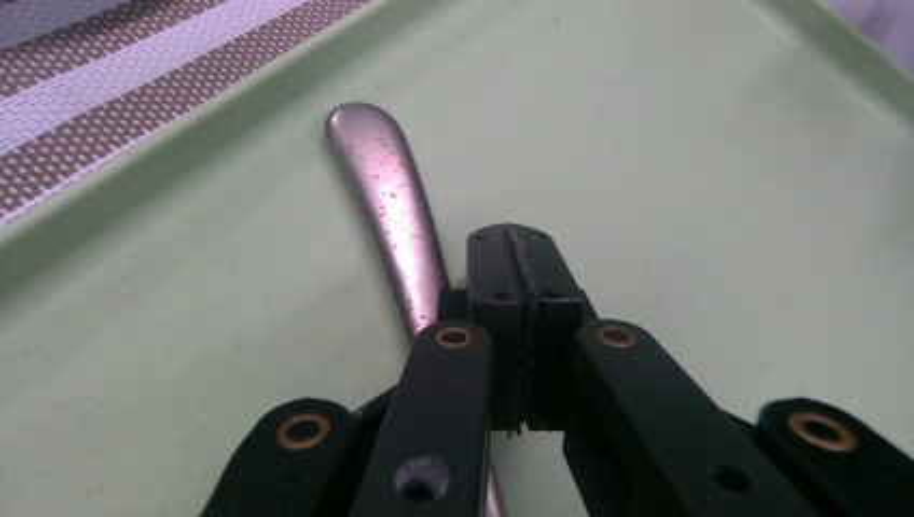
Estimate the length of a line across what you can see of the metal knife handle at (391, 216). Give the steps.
True span: about 1.5 cm
Edge pixels: (370, 225), (428, 202)
Span in pixels = sqrt((428 - 370)^2 + (225 - 202)^2) = 62 px
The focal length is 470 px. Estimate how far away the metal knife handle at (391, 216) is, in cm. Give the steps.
Depth = focal length * true span / span in pixels = 470 * 1.5 / 62 = 11.4 cm
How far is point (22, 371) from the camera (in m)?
0.082
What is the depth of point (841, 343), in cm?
14.0
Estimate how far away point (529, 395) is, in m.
0.079
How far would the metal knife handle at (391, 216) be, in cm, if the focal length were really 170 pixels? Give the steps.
Depth = focal length * true span / span in pixels = 170 * 1.5 / 62 = 4.1 cm
